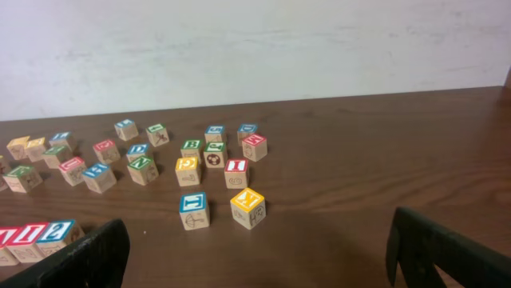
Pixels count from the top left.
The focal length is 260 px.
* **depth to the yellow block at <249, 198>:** 307 millimeters
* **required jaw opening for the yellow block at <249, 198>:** 28 millimeters
